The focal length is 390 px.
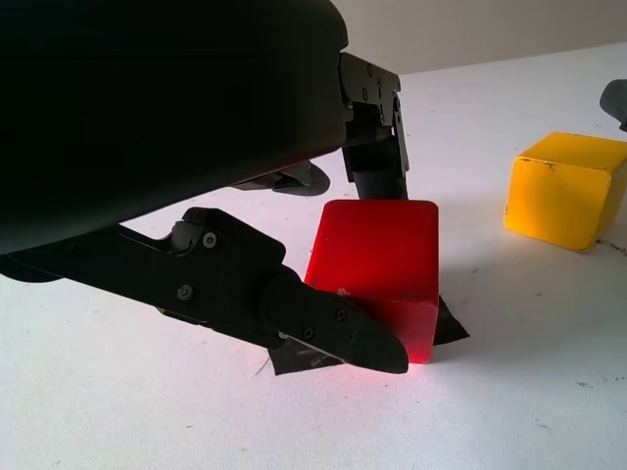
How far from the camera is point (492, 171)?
0.810 feet

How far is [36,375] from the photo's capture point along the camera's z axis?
0.518 feet

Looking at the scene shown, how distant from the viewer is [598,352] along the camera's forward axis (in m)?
0.136

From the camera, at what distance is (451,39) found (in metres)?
0.486

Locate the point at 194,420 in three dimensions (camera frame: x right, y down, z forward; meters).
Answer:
(-0.042, 0.068, 0.136)

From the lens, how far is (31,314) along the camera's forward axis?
0.189 m

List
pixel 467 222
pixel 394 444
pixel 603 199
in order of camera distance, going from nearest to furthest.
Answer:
pixel 394 444 → pixel 603 199 → pixel 467 222

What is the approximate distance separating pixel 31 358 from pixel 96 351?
2.9cm

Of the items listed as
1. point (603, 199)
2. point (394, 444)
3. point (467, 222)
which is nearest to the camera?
point (394, 444)

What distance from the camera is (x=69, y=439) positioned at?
135 millimetres

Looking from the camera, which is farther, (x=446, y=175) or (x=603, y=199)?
(x=446, y=175)

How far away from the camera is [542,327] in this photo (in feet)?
0.486

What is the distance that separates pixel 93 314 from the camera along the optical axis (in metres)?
0.183

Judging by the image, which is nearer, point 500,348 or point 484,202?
point 500,348

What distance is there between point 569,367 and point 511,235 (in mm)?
79

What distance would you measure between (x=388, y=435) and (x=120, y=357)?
0.367ft

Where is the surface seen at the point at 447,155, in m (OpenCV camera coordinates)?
(0.094, -0.053, 0.268)

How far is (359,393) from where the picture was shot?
0.136 metres

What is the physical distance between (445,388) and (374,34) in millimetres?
456

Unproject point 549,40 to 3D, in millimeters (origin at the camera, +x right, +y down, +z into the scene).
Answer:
(303, -244, 487)

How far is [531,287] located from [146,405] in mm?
164

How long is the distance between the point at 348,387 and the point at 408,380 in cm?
2.2

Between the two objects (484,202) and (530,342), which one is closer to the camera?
(530,342)
